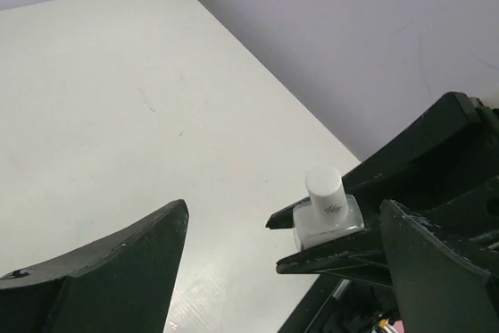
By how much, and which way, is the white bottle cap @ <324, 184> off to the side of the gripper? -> right 0.019 meters
